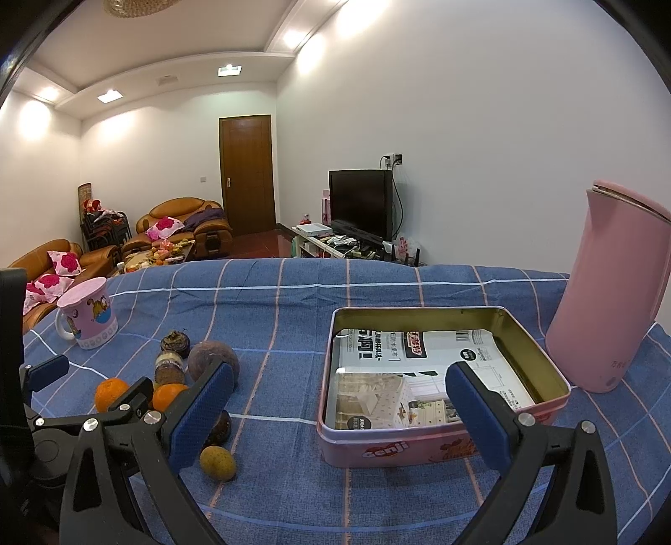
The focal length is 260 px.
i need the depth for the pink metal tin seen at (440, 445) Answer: 13.7cm
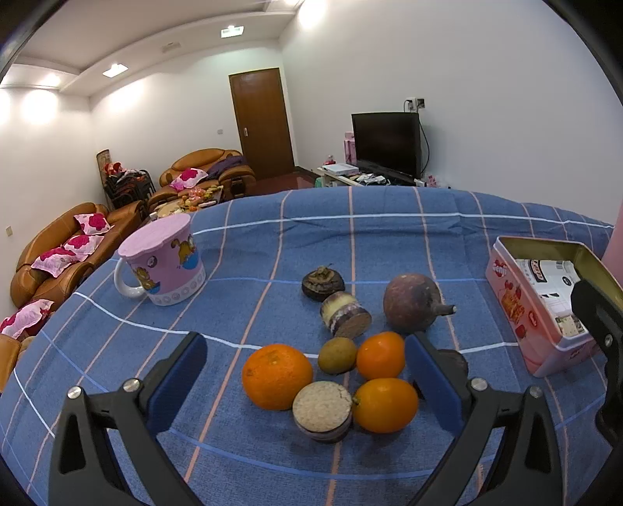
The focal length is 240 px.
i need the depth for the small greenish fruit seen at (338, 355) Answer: 15.5cm
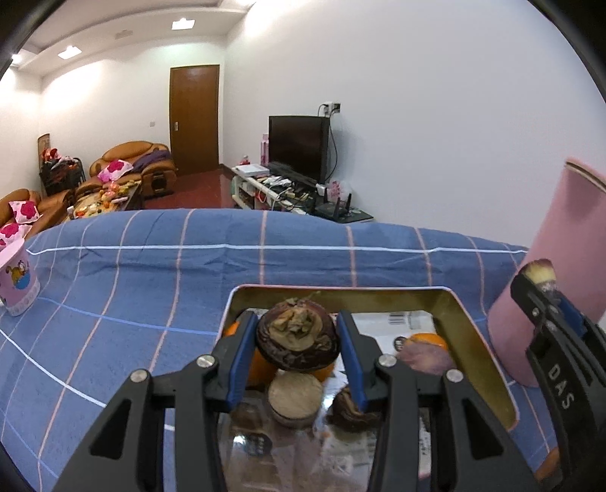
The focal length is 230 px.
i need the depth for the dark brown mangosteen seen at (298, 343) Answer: 9.9cm
